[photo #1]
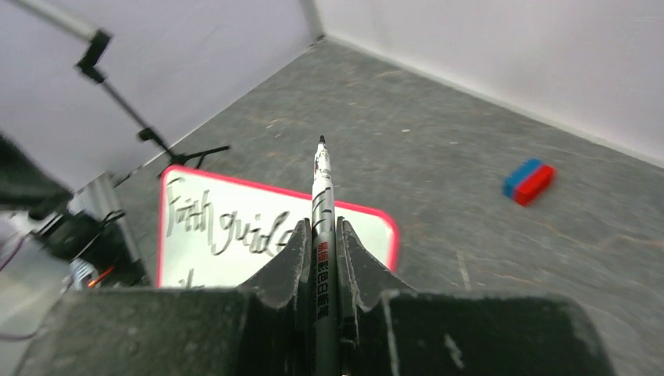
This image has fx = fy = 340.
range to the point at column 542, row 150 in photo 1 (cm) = 55.6
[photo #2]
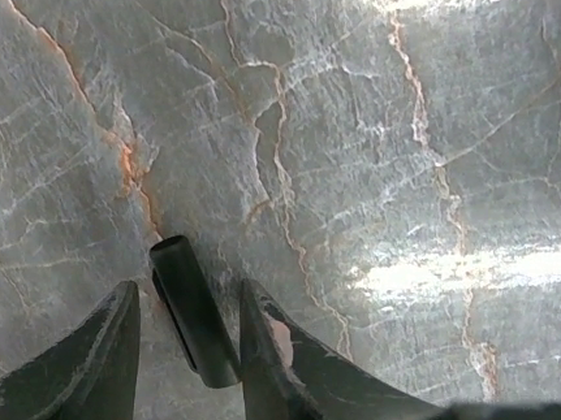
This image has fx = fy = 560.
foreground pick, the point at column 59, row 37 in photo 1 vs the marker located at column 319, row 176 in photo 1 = marker located at column 319, row 176 in photo 1
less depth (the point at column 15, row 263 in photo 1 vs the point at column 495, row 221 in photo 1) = point at column 495, row 221 in photo 1
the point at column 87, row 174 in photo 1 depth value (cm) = 87.1
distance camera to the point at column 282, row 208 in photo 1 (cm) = 37.8
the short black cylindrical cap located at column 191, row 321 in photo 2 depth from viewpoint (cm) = 14.5
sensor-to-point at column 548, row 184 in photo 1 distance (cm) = 51.0
